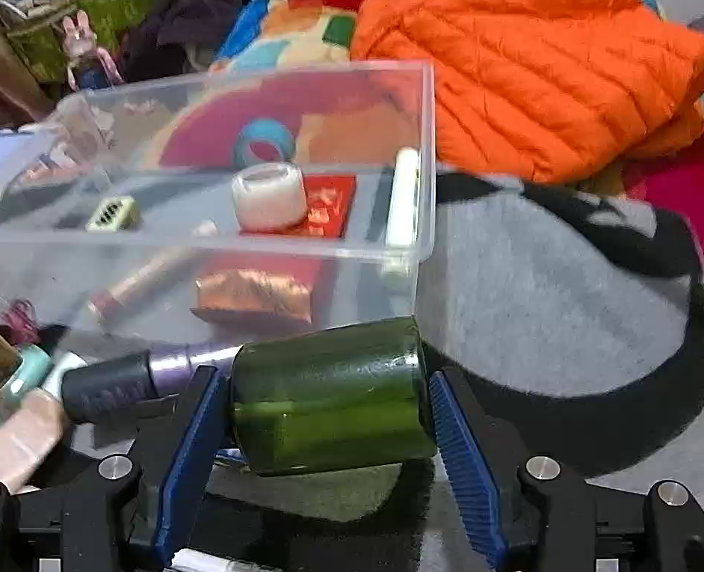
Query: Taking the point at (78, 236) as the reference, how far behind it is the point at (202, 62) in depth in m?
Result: roughly 0.712 m
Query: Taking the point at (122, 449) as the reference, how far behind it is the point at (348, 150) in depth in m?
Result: roughly 0.114 m
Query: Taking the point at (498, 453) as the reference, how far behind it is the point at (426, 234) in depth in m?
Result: roughly 0.061 m
